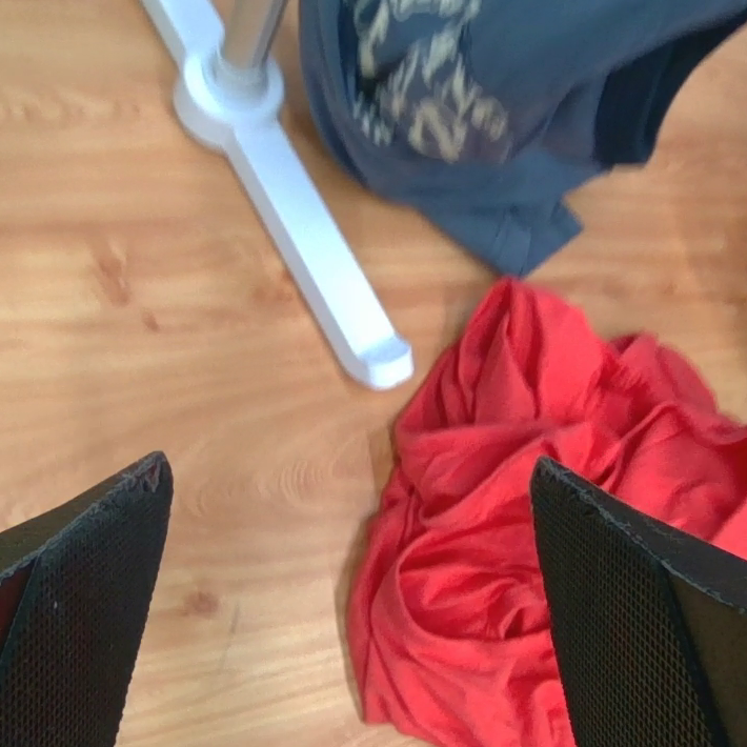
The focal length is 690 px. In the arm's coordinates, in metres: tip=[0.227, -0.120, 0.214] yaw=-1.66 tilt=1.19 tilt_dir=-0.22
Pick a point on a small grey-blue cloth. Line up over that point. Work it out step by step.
Small grey-blue cloth: pixel (485, 101)
Going straight down, the gripper lands at: (218, 538)
Gap right in the picture ≈ 0.059 m
Gap up in the picture ≈ 0.139 m
Picture right, in the arm's axes = (cos(yaw), sin(yaw)) = (cos(-1.66), sin(-1.66)) = (-0.089, -0.996)
Picture up, in the arm's axes = (-sin(yaw), cos(yaw)) = (0.996, -0.089)
Move = gap right * picture right + gap up * picture up = 0.059 * (-0.089, -0.996) + 0.139 * (0.996, -0.089) = (0.133, -0.071) m
Goal = tip + move = (0.227, -0.120) + (0.133, -0.071) = (0.360, -0.191) m
Distance to move = sqrt(0.133^2 + (-0.071)^2) = 0.151 m
Lined up already (within 0.02 m)? 0.151 >= 0.02, so no
